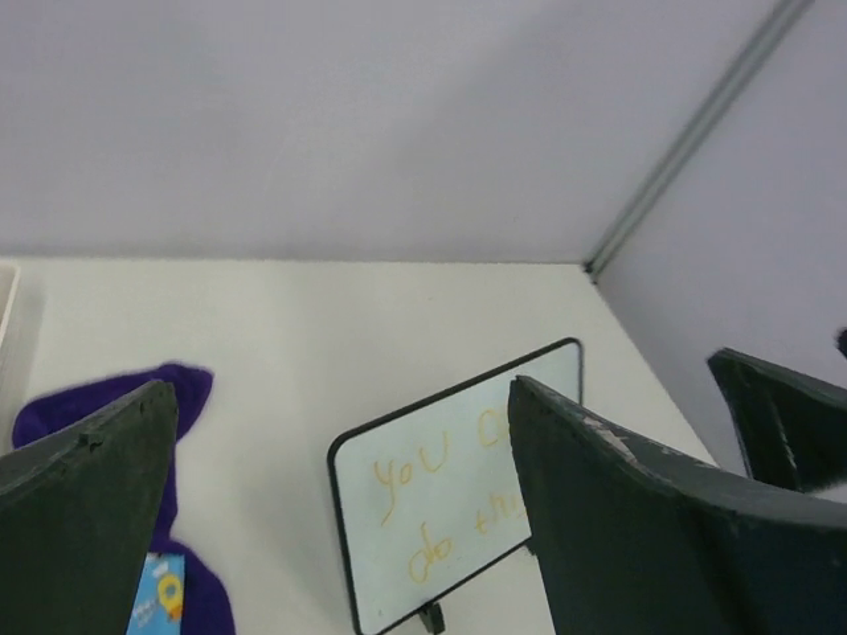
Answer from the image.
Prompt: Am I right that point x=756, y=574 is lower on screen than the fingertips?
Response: Yep.

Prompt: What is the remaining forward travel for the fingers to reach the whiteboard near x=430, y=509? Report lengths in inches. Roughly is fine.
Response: Approximately 4in.

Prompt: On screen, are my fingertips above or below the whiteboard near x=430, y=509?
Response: Above.

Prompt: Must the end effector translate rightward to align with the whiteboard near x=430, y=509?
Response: Yep.

